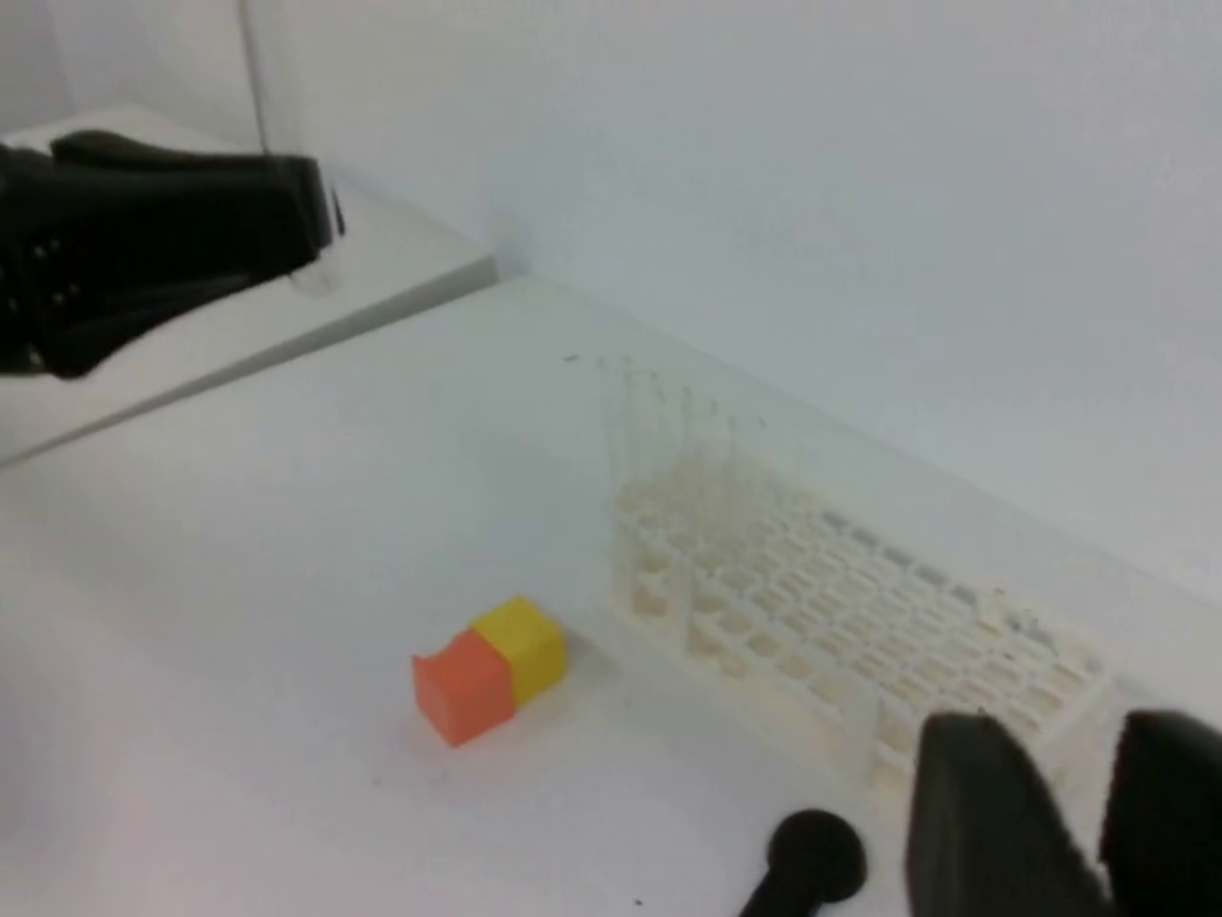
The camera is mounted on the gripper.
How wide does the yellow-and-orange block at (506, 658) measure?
48 millimeters

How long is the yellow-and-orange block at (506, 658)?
79 millimeters

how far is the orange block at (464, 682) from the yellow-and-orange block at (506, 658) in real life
25 millimeters

